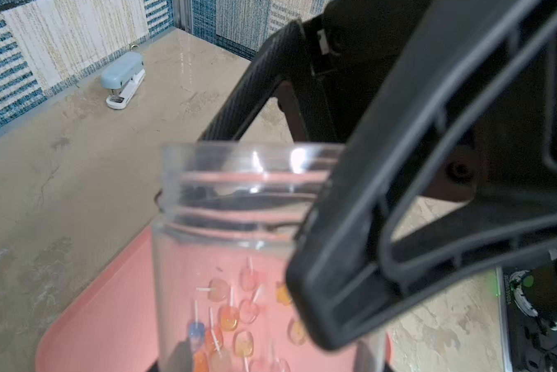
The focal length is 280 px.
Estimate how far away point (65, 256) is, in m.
0.309
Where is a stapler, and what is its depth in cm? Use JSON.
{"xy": [124, 74], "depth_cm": 43.2}
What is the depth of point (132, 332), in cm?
27.5
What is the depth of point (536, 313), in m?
0.344
